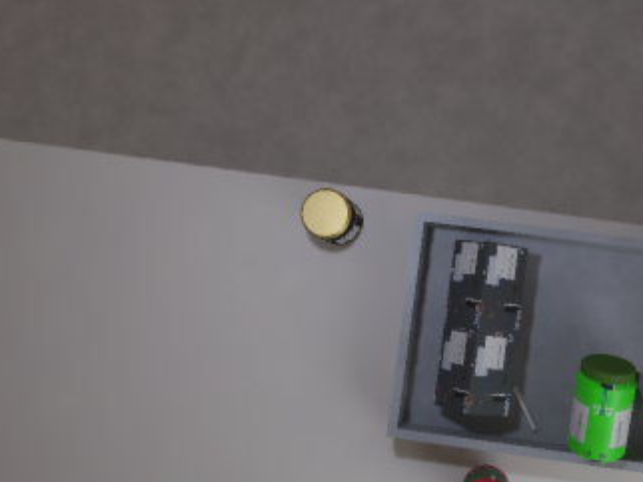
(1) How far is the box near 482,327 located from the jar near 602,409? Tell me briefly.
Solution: Around 0.18 meters, point to point.
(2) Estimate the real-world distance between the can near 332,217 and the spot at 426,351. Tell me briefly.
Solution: Around 0.24 meters, point to point.
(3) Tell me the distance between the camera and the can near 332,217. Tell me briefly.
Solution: Somewhere near 1.21 meters.
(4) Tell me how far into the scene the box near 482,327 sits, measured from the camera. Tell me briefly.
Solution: About 1.19 meters from the camera.
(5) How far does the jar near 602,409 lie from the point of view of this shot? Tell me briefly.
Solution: Estimated at 1.13 meters.
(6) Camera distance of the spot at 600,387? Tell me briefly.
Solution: Approximately 1.12 meters.
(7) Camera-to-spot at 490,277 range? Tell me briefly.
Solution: I'd estimate 1.19 meters.
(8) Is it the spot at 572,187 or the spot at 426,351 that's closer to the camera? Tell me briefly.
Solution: The spot at 426,351 is closer.
